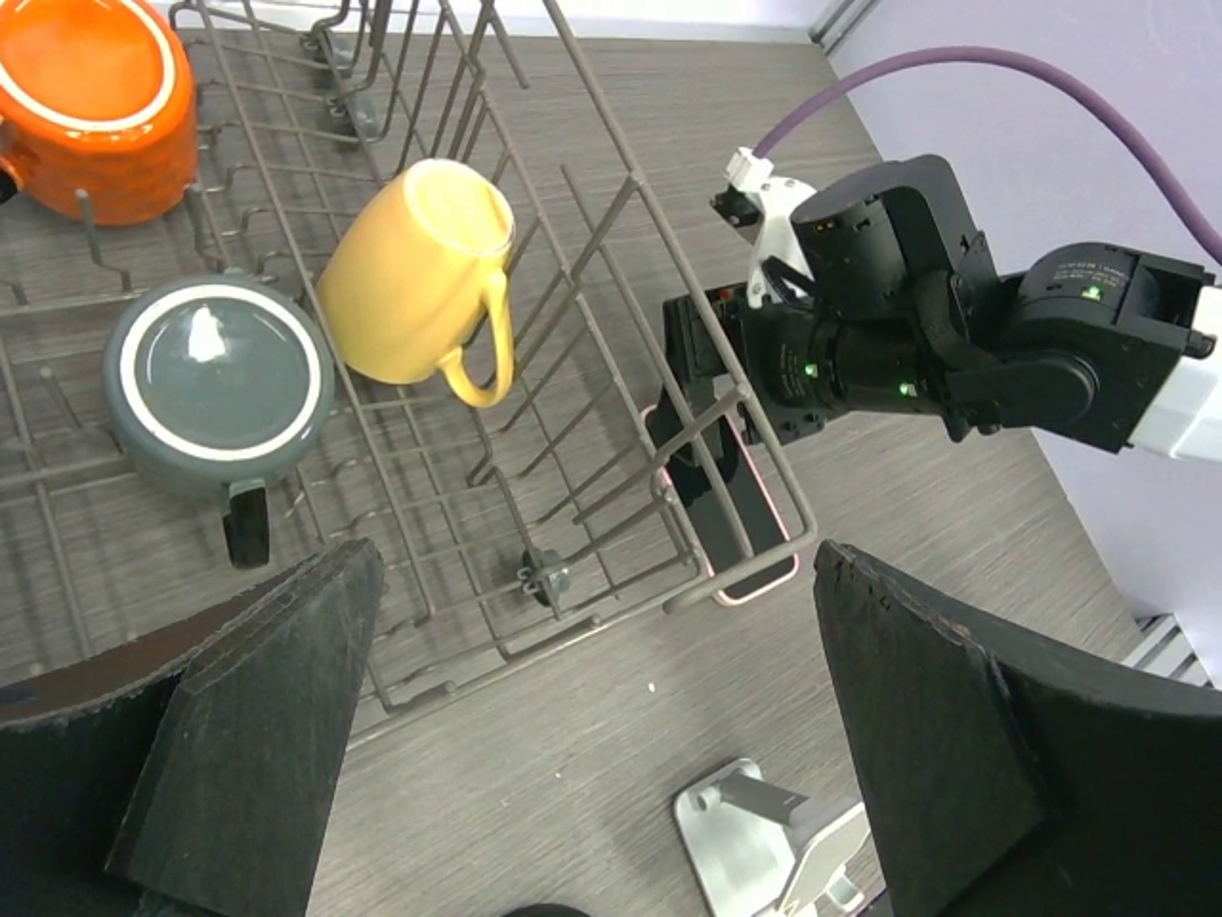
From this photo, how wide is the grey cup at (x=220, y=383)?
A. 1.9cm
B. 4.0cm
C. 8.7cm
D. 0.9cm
C.
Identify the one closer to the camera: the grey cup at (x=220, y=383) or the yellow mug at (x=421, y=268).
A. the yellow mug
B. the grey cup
B.
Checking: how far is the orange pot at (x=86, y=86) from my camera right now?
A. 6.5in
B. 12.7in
B.
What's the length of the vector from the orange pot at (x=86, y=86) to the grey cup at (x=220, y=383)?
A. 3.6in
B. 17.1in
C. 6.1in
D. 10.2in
C.
